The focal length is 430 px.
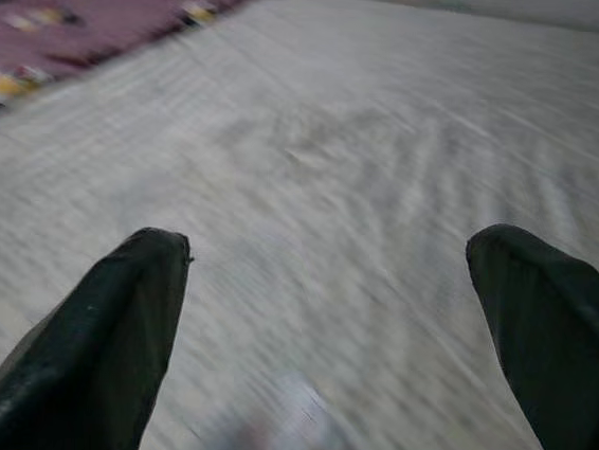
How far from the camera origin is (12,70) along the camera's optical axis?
0.61 meters

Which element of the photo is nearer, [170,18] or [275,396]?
[275,396]

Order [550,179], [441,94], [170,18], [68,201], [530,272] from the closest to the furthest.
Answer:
[530,272] → [68,201] → [550,179] → [441,94] → [170,18]

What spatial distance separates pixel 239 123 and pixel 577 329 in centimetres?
53.4

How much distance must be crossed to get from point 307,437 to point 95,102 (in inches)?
21.13

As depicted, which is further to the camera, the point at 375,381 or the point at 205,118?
the point at 205,118

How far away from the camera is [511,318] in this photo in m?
0.09

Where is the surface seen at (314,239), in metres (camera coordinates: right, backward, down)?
(0.014, -0.387, 0.013)

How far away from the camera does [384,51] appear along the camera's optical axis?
84.6 centimetres

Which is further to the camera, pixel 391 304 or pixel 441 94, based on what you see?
pixel 441 94

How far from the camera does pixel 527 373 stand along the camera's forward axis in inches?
3.17

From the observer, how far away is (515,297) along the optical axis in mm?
84

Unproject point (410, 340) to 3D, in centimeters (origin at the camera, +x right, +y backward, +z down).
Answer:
(7.8, -30.6, 8.1)

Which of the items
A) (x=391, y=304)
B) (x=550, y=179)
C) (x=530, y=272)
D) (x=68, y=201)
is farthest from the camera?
(x=550, y=179)

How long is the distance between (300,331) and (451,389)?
0.345 ft

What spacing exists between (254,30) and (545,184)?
2.187 ft

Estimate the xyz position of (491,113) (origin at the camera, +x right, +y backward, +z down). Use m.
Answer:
(0.285, -0.635, -0.165)

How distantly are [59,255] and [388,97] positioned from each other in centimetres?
49.9

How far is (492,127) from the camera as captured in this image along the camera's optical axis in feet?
1.95

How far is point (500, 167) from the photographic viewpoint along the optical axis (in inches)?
20.03

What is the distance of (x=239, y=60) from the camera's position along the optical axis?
756 mm

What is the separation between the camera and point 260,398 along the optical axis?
266 mm

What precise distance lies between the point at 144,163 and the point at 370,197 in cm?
24.9
